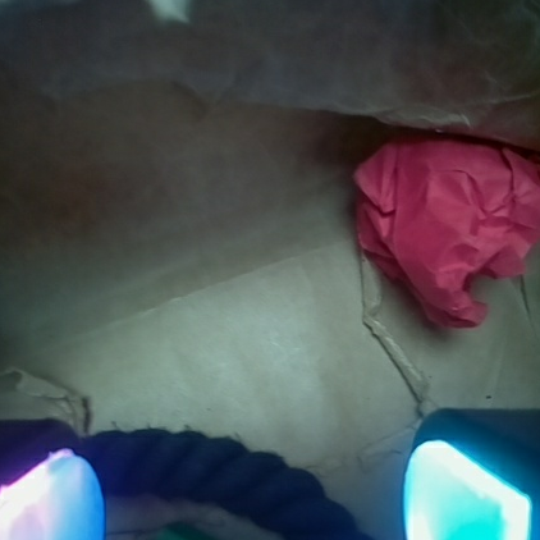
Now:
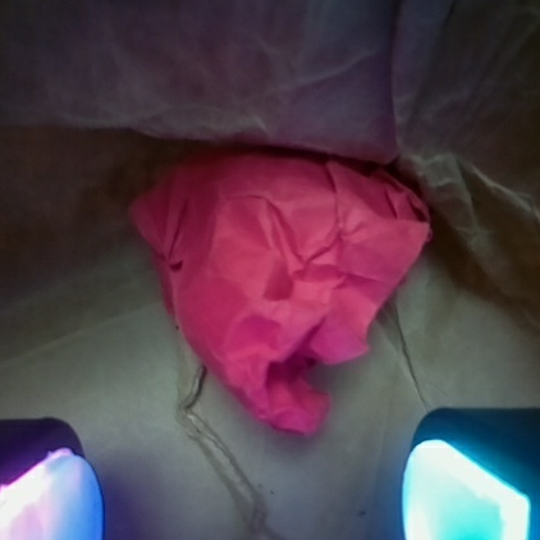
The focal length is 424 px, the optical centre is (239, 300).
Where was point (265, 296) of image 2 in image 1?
[470, 232]
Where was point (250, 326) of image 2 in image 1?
[456, 251]
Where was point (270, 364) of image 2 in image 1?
[468, 274]
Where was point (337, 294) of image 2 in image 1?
[506, 236]
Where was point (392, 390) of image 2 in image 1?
[511, 318]
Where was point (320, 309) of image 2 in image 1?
[502, 242]
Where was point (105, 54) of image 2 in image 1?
[378, 72]
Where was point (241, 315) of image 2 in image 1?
[453, 244]
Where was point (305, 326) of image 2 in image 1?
[492, 252]
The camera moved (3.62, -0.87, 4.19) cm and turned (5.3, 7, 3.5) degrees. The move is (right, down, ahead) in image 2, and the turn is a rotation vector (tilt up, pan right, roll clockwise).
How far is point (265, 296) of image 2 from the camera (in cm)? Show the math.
Same point in image 1: (470, 232)
Lens distortion: too large to triangulate
Estimated depth ≈ 6.0 cm
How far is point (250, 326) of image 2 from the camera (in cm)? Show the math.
Same point in image 1: (456, 251)
Lens distortion: small
With the camera's turn undone = (456, 251) rotated by (-5.3, -7, -3.5) degrees = (391, 281)
Parallax in x = 391 - 250 = 141 px
Pixels from centre = 391 - 239 = 152 px
Depth = (focal length * move right - pixels from centre * move ahead) / parallax = (424 * 3.62 - 152 * 4.19) / 141 = (1534.88 - 636.88) / 141 = 898 / 141 = 6.4 cm
